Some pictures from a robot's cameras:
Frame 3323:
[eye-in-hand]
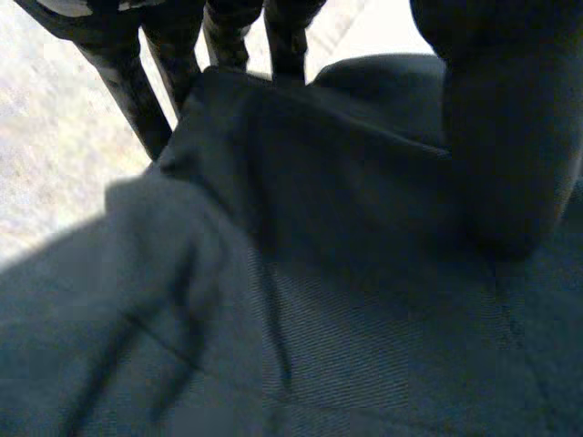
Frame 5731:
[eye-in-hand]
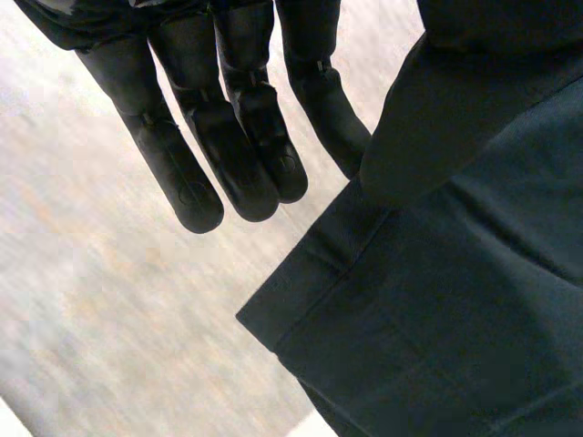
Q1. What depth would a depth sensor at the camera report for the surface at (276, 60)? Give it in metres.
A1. 0.709 m

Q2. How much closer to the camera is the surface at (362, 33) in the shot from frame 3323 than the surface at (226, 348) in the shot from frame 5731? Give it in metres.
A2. 0.189 m

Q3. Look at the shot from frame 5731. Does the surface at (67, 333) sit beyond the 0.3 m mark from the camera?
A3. yes

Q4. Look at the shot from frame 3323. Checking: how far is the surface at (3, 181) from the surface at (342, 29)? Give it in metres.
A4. 0.506 m

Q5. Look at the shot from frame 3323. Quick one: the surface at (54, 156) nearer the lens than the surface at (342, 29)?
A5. yes

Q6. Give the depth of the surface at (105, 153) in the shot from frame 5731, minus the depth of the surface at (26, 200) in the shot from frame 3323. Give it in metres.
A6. 0.189 m

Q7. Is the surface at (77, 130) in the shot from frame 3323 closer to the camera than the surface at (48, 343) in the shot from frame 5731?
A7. yes

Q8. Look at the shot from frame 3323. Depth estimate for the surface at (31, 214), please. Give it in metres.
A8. 0.449 m

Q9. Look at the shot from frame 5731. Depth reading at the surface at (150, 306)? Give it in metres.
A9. 0.629 m

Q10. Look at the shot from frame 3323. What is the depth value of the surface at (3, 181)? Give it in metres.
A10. 0.433 m

